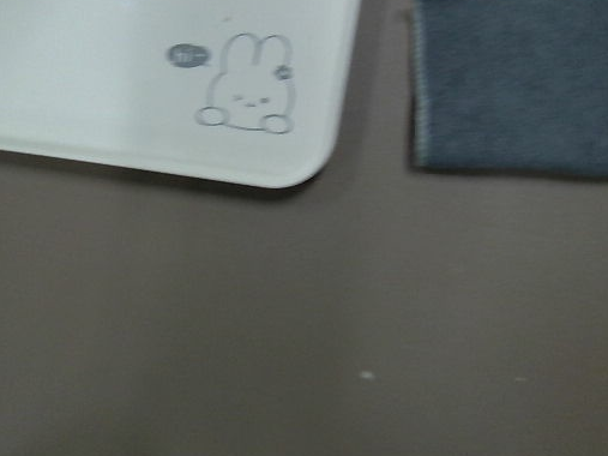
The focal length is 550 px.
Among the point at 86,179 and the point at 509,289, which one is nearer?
the point at 509,289

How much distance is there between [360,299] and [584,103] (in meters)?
0.170

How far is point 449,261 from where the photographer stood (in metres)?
0.325

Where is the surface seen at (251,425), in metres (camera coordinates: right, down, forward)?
(-0.031, 0.114, 0.323)

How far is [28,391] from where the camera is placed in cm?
33.7

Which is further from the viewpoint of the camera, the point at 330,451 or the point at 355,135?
the point at 355,135

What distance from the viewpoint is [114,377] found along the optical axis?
0.334m

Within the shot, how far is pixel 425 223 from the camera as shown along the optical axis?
12.93 inches

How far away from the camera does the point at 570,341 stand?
314mm

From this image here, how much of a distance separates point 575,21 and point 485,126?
8.3 cm

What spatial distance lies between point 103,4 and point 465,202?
26.8cm

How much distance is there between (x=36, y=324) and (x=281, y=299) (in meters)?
0.154

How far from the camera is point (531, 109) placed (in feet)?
1.051

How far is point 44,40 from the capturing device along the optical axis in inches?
14.33

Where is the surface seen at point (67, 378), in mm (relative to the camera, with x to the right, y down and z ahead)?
(-144, 92, 336)

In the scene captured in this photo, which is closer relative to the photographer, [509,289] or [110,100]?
[509,289]

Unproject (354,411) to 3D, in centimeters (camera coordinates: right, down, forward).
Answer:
(2.8, 10.4, 31.9)

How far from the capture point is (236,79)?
1.141ft

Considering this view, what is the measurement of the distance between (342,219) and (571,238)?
130 mm

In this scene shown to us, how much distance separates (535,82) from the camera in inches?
12.70

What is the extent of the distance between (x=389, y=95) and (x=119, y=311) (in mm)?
212
